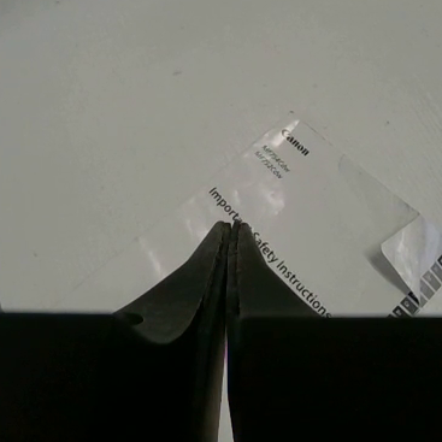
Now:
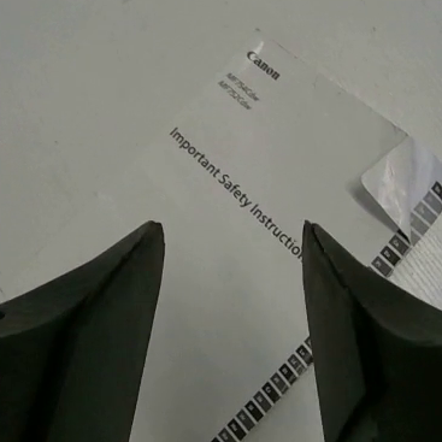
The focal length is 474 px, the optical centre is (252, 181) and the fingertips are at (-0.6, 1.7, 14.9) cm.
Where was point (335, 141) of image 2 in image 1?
[355, 213]
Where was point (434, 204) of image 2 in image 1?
[439, 273]
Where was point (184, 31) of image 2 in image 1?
[227, 105]
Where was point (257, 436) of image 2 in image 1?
out of view
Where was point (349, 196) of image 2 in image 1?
[367, 262]
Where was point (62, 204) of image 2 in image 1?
[103, 244]
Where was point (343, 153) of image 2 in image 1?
[363, 224]
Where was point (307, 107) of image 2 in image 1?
[332, 182]
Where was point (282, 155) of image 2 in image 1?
[308, 221]
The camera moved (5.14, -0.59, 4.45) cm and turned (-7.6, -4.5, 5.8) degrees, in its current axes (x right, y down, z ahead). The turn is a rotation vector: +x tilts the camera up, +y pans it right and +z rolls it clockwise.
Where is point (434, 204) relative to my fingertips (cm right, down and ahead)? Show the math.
Same point in image 1: (439, 273)
Lens distortion: small
Without the rotation = (439, 273) rotated by (7.6, 4.5, -5.8) degrees = (486, 190)
Shift in x = 486 - 434 = 52 px
Pixels from centre = 486 - 252 = 234 px
Depth = (focal length * move right - pixels from centre * move ahead) / shift = (474 * 5.14 - 234 * 4.45) / 52 = (2436.36 - 1041.3) / 52 = 1395.06 / 52 = 26.8 cm
Right of the camera = (x - centre x) * depth / focal length = (434 - 252) * 26.8 / 474 = 10.3 cm
Down from the camera = (y - centre y) * depth / focal length = (204 - 181) * 26.8 / 474 = 1.3 cm
Offset = (right, down, depth) - fingertips = (10.3, 1.3, 26.8) - (-0.6, 1.7, 14.9) = (10.9, -0.4, 11.9) cm
Between the fingers? no
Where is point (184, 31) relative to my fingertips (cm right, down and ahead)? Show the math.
Same point in image 1: (227, 105)
Lens distortion: small
Without the rotation = (227, 105) rotated by (7.6, 4.5, -5.8) degrees = (253, 40)
Shift in x = 253 - 184 = 69 px
Pixels from centre = 253 - 252 = 1 px
Depth = (focal length * move right - pixels from centre * move ahead) / shift = (474 * 5.14 - 1 * 4.45) / 69 = (2436.36 - 4.45) / 69 = 2431.91 / 69 = 35.2 cm
Right of the camera = (x - centre x) * depth / focal length = (184 - 252) * 35.2 / 474 = -5.0 cm
Down from the camera = (y - centre y) * depth / focal length = (31 - 181) * 35.2 / 474 = -11.1 cm
Offset = (right, down, depth) - fingertips = (-5.0, -11.1, 35.2) - (-0.6, 1.7, 14.9) = (-4.4, -12.8, 20.3) cm
Between the fingers? no
